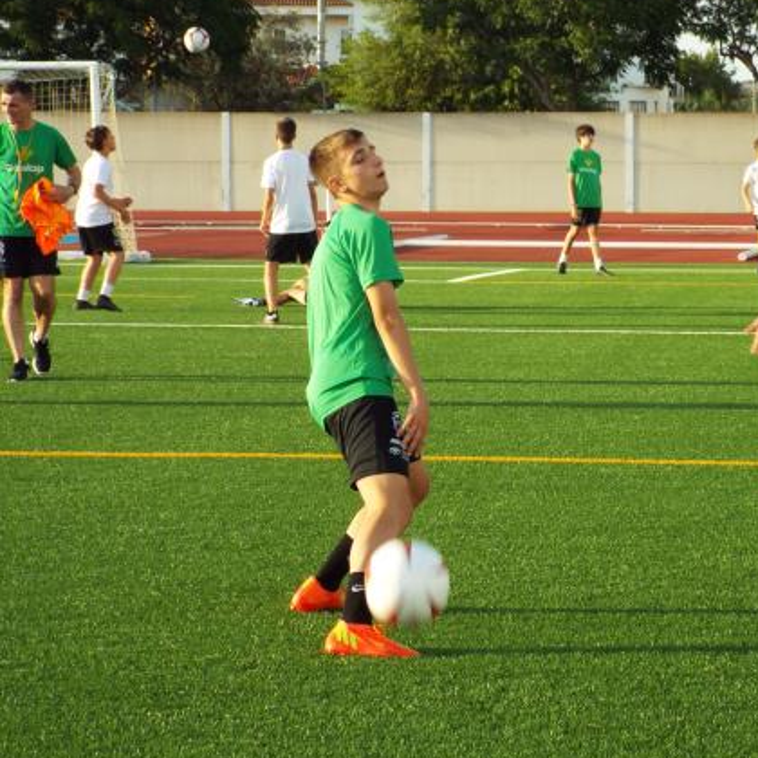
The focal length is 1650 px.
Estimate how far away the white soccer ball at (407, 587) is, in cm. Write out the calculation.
Edge pixels: (407, 539), (408, 626)
Actual size ~ 27.6 cm
Apparent size = sqrt((408 - 407)**2 + (626 - 539)**2) = 87 px
Depth = focal length * actual size / apparent size = 1650 * 27.6 / 87 = 523.4 cm
